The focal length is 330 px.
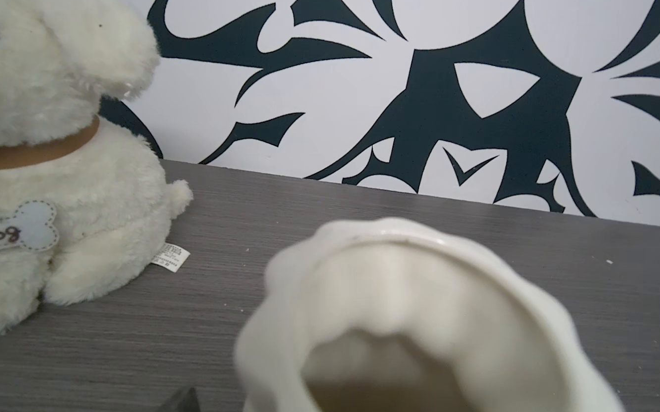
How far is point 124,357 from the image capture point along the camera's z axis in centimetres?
21.9

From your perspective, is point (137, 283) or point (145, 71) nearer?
point (145, 71)

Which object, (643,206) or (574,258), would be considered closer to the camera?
(574,258)

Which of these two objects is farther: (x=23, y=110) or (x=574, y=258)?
(x=574, y=258)

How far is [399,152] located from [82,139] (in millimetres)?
365

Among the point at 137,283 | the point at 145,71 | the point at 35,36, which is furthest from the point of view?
the point at 137,283

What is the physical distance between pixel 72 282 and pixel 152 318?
60 millimetres

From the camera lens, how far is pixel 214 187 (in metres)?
0.422

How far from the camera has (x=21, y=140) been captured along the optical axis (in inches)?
7.39

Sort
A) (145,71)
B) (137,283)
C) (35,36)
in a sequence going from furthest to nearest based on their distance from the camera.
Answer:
1. (137,283)
2. (145,71)
3. (35,36)

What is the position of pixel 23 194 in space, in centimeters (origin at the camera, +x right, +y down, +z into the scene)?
(-18.4, -0.6, 20.0)

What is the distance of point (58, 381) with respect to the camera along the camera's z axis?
200mm

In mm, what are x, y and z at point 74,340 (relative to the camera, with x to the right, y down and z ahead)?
(-174, 87, 223)

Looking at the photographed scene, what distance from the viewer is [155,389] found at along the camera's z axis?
0.205 meters

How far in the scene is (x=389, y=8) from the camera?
1.299 ft

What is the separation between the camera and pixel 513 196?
51.2 cm

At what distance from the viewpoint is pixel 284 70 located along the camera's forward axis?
1.377 feet

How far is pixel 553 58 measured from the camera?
0.429 metres

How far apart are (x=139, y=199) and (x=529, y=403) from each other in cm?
27.4

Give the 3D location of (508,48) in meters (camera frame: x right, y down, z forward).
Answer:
(0.221, -0.181, 0.422)

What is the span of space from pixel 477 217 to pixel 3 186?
1.615ft

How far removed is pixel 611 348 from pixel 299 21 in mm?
445

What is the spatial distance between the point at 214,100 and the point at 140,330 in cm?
28.5
